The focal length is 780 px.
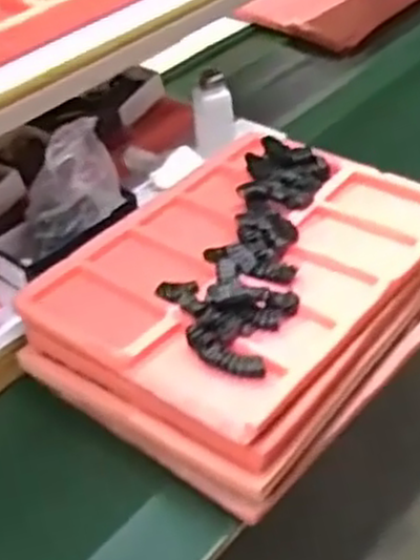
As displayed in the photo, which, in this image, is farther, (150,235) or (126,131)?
(126,131)

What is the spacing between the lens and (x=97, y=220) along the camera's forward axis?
3.541ft

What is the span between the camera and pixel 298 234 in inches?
40.84

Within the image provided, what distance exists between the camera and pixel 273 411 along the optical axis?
2.659ft

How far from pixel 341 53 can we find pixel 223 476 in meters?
1.17

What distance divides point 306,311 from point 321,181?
0.885 ft

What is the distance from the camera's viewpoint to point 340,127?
1.74 meters

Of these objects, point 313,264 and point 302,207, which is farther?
point 302,207

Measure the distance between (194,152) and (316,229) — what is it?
30.3 centimetres

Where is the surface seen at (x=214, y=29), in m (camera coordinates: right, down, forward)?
(0.012, -0.539, 1.742)

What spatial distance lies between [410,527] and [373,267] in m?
0.85

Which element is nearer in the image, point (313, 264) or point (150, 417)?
point (150, 417)

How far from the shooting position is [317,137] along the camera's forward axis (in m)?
1.73

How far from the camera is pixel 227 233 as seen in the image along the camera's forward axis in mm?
1045

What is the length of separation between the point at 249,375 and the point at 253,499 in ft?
0.44

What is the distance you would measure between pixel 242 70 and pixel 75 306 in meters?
0.96

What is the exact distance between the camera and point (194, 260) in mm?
1007

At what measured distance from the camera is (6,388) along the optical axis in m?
1.00

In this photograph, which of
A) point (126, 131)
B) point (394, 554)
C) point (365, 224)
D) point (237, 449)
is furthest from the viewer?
point (394, 554)

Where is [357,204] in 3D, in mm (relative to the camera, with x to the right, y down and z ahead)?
(205, -104, 1090)

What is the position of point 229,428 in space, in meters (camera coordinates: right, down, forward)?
(0.020, 0.154, 0.809)

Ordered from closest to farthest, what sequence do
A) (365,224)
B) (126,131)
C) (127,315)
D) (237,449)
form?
(237,449)
(127,315)
(365,224)
(126,131)

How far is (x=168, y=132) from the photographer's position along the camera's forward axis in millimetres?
1358
